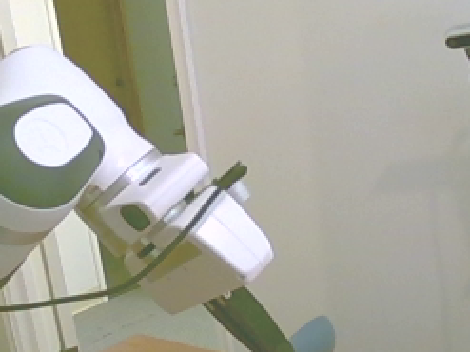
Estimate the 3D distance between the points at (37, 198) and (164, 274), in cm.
17.4
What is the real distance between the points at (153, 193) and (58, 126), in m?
0.08
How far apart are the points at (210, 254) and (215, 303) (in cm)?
9.2
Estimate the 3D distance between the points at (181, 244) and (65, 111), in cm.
13.6
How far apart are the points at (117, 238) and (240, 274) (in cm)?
11.5
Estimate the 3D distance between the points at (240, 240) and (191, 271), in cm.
7.4
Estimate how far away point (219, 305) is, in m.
0.65
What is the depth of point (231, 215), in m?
0.56
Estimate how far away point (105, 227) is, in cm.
60.9
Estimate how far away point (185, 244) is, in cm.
59.6
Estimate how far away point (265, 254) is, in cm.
57.1
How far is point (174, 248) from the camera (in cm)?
61.6
